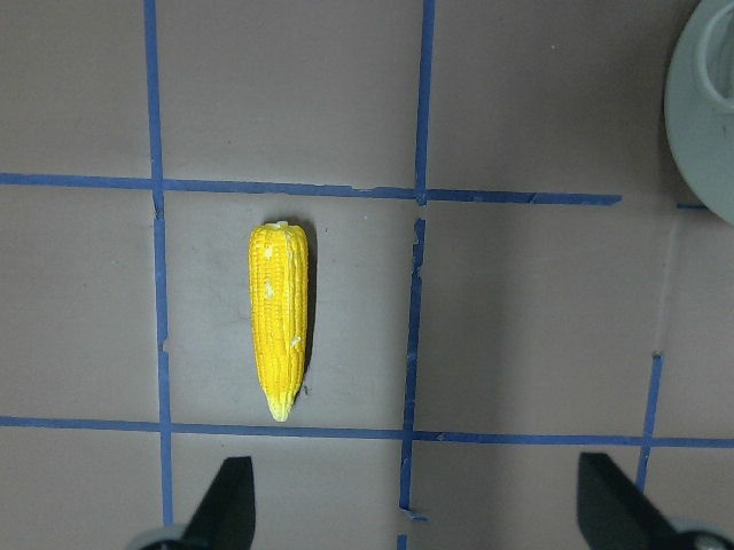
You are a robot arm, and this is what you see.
the corn at pixel (279,246) size along longest axis = 184mm
width (the corn at pixel (279,246)) = 47mm
depth reading for the corn at pixel (279,246) = 444mm
